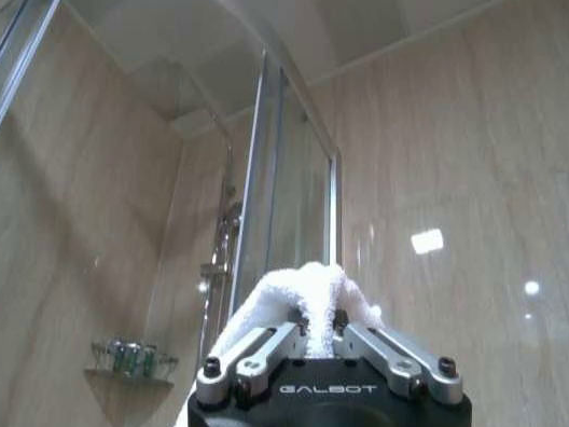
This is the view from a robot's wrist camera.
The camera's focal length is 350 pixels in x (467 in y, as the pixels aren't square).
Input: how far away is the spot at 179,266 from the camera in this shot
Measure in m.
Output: 1.58
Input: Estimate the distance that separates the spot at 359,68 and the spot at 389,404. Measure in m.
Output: 1.52
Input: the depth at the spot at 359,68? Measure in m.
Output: 1.52
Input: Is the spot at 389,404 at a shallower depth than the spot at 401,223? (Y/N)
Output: Y
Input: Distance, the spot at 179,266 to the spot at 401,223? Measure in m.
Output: 0.97
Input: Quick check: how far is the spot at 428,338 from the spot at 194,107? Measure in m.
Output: 1.08
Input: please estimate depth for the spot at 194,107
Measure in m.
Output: 1.45
